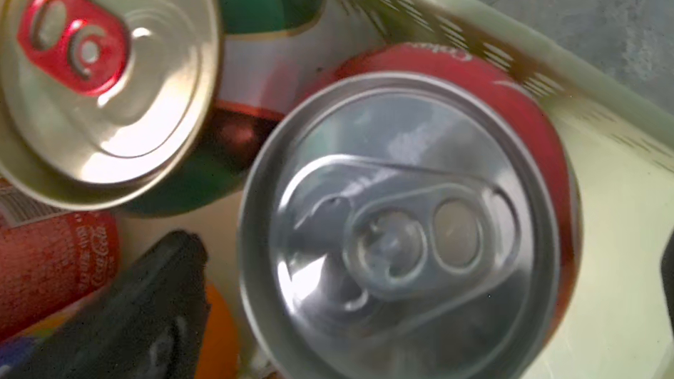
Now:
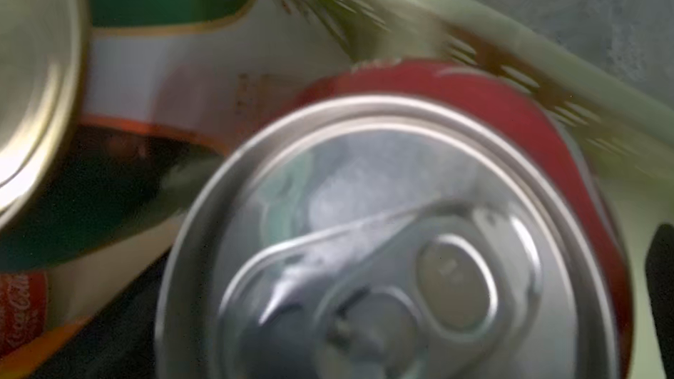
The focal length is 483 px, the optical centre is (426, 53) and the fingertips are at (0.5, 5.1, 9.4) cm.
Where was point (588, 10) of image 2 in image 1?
[606, 15]
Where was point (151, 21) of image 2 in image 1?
[260, 28]
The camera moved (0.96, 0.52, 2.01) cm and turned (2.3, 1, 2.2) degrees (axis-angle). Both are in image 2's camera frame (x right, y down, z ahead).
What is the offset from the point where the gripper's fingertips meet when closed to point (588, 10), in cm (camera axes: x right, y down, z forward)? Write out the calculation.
Same point in image 1: (606, 15)
Lens distortion: small
Without the rotation = (606, 15) rotated by (-2.3, -1, -2.2) degrees = (595, 28)
Shift in y = 28 - 10 = 18 px
Pixels from centre = 28 - 53 = -25 px
Depth = (focal length * move down - pixels from centre * move ahead) / shift = (483 * 0.52 - (-25) * 2.01) / 18 = (251.16 - (-50.25)) / 18 = 301.41 / 18 = 16.7 cm
Right of the camera = (x - centre x) * depth / focal length = (588 - 426) * 16.7 / 483 = 5.6 cm
Down from the camera = (y - centre y) * depth / focal length = (10 - 53) * 16.7 / 483 = -1.5 cm
Offset = (right, down, depth) - fingertips = (5.6, -1.5, 16.7) - (0.5, 5.1, 9.4) = (5.1, -6.6, 7.3) cm
Between the fingers? no
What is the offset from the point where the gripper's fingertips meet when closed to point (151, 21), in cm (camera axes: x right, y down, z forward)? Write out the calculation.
Same point in image 1: (260, 28)
Lens distortion: small
Without the rotation = (260, 28) rotated by (-2.3, -1, -2.2) degrees = (250, 54)
Shift in x = 250 - 151 = 99 px
Pixels from centre = 250 - 426 = -176 px
Depth = (focal length * move right - pixels from centre * move ahead) / shift = (483 * 0.96 - (-176) * 2.01) / 99 = (463.68 - (-353.76)) / 99 = 817.44 / 99 = 8.3 cm
Right of the camera = (x - centre x) * depth / focal length = (151 - 426) * 8.3 / 483 = -4.7 cm
Down from the camera = (y - centre y) * depth / focal length = (21 - 53) * 8.3 / 483 = -0.5 cm
Offset = (right, down, depth) - fingertips = (-4.7, -0.5, 8.3) - (0.5, 5.1, 9.4) = (-5.2, -5.6, -1.1) cm
Between the fingers? no
